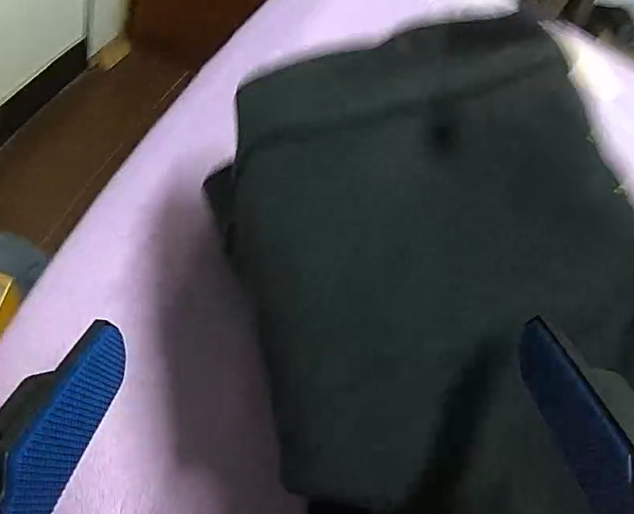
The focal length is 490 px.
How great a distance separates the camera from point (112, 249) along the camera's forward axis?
21.4 cm

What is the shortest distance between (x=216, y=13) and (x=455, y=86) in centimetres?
134.4

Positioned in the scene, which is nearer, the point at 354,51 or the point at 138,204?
the point at 354,51

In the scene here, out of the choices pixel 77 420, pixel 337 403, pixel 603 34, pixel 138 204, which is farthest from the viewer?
pixel 603 34

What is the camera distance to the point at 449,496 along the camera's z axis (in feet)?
0.419

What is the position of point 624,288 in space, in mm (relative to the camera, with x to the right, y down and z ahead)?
(113, 16, 157)

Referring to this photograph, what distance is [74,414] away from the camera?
0.296ft

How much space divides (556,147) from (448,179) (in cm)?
5.0

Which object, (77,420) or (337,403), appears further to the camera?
(337,403)

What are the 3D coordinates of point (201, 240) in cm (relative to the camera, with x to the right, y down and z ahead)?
(-5.5, -0.7, 23.2)

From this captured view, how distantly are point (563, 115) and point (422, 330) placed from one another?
0.115 m

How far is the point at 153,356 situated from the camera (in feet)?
0.633

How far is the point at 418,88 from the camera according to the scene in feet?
0.650

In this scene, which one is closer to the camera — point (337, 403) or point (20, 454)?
point (20, 454)

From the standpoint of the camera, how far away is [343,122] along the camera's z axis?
0.616 feet

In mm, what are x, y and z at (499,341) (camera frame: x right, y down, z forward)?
(59, 29, 152)

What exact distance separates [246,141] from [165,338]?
88 mm

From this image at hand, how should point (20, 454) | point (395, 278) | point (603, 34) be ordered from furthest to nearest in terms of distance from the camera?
point (603, 34) → point (395, 278) → point (20, 454)

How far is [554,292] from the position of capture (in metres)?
0.159

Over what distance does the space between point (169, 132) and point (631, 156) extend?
0.500m

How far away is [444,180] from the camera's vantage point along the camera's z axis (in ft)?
0.593

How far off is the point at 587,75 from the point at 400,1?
0.988 feet

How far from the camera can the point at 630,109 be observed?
574mm
